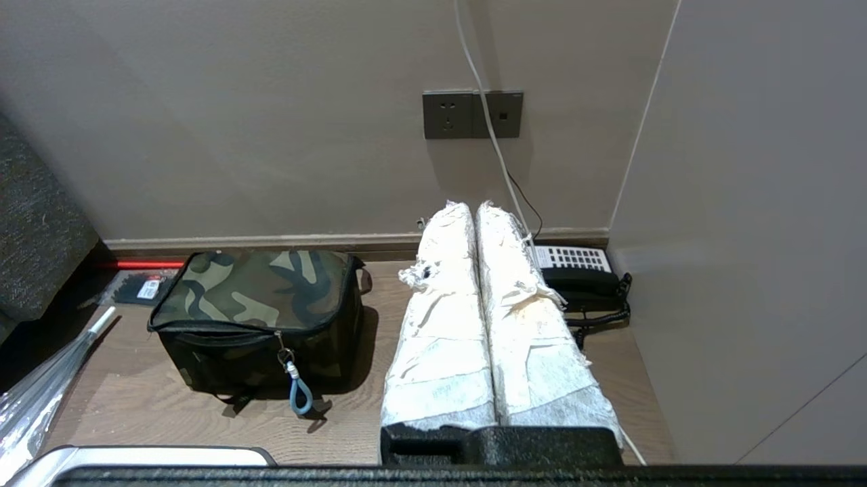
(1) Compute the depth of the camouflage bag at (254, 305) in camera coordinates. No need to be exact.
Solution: Maybe 29 in.
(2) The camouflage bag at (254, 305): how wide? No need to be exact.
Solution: Roughly 13 in.
